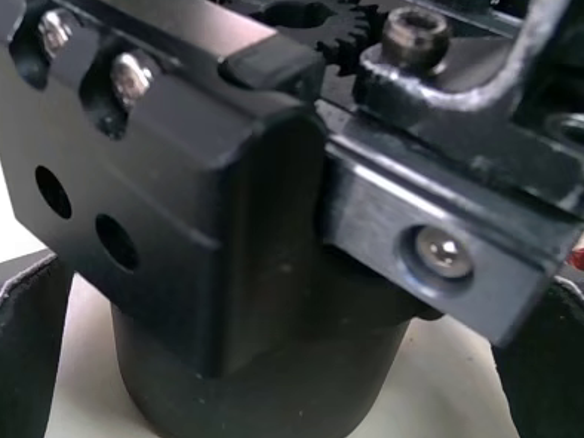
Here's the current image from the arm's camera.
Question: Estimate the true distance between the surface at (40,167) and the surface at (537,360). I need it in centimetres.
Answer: 6.8

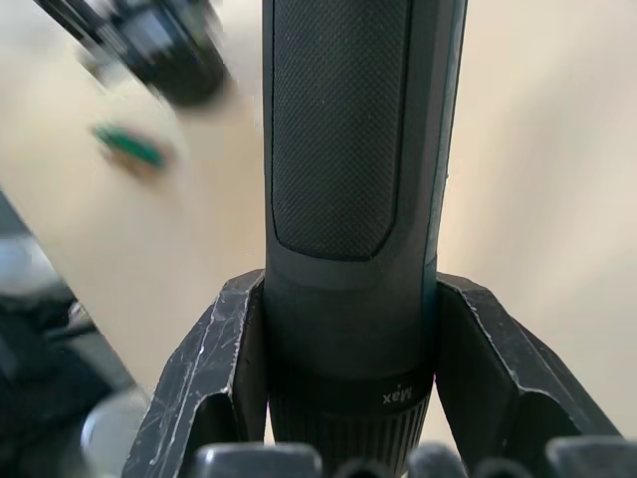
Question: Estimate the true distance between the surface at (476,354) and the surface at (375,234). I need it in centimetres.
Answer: 2.7

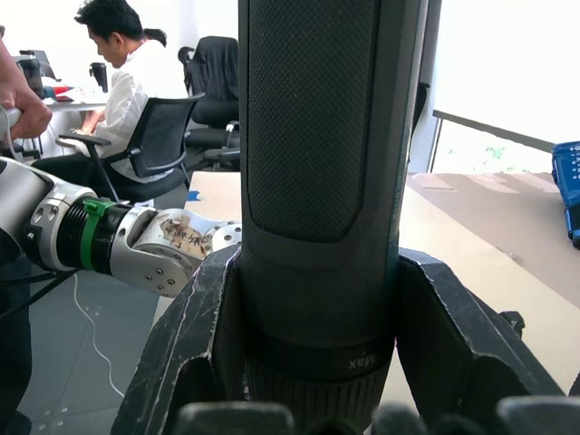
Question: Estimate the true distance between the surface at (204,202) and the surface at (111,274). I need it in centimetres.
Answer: 27.8

